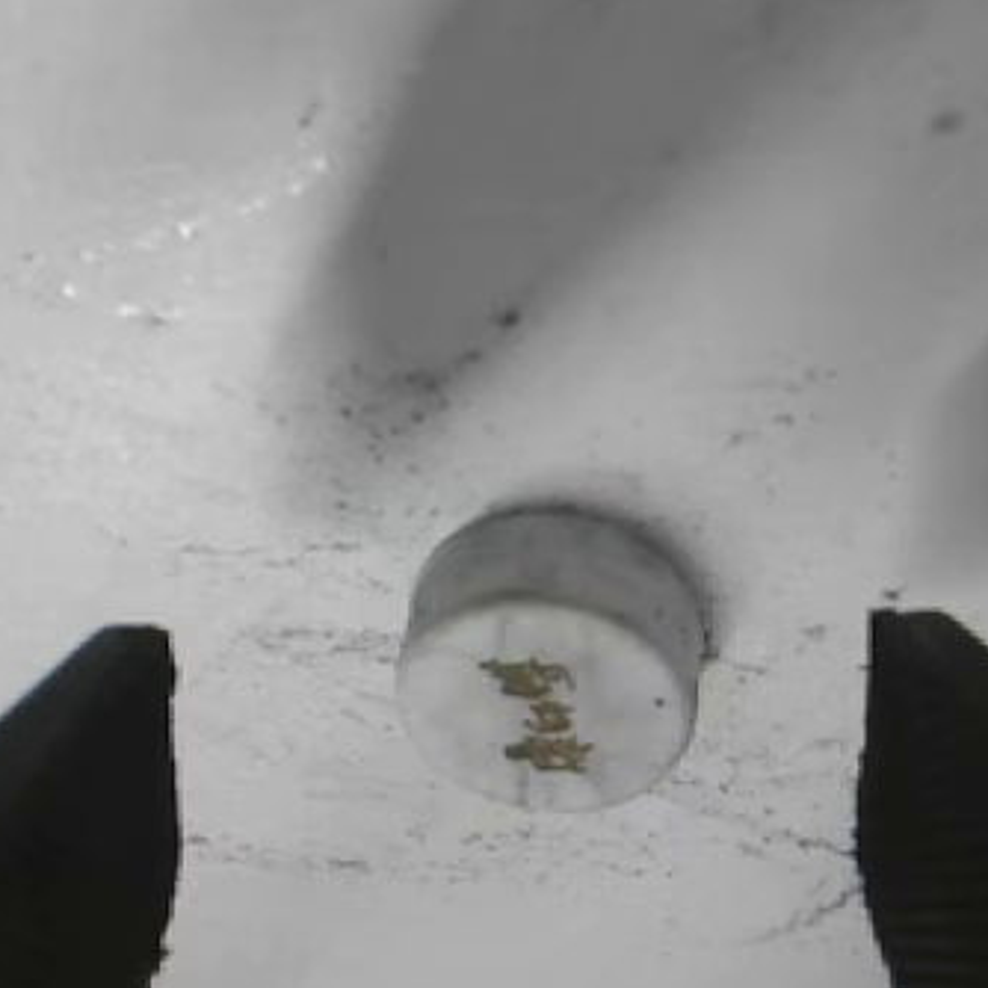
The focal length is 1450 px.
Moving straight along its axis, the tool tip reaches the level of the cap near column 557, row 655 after 0.5 inches.
